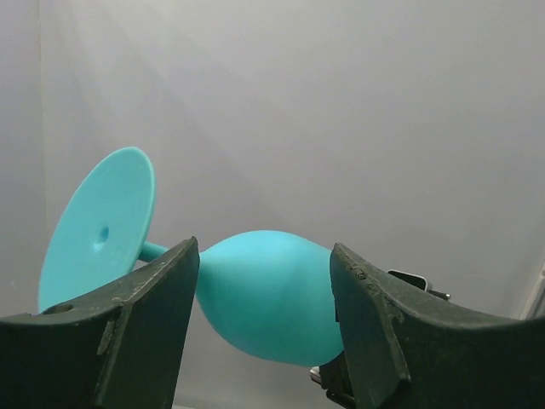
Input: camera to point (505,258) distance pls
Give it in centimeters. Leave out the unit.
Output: 64.8
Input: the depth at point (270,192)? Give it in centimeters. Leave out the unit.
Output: 63.3
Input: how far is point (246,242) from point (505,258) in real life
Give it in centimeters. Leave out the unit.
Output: 66.9
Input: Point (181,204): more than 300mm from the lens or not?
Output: yes
